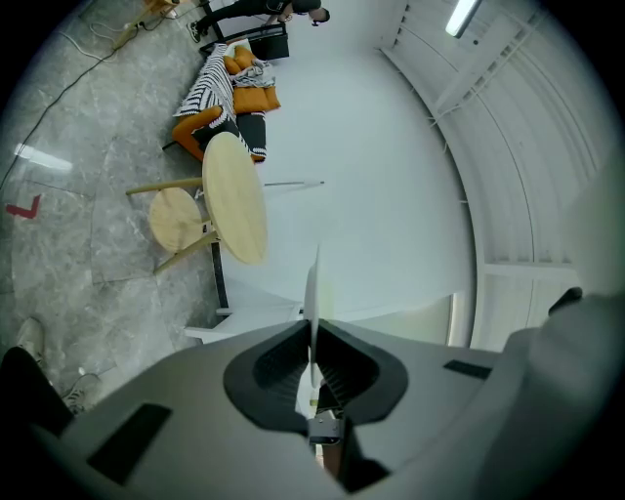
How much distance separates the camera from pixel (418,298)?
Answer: 120 cm
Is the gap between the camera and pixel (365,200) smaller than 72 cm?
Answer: no
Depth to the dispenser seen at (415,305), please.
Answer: not in view
